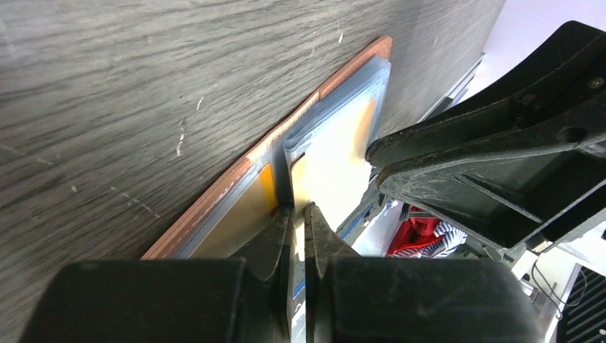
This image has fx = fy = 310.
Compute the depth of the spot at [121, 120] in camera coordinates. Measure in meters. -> 0.065
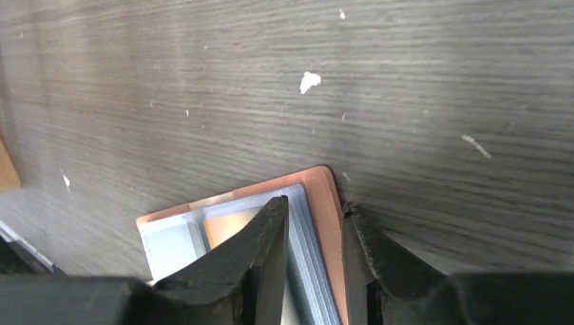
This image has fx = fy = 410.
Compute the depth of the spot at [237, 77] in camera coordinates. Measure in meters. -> 0.179
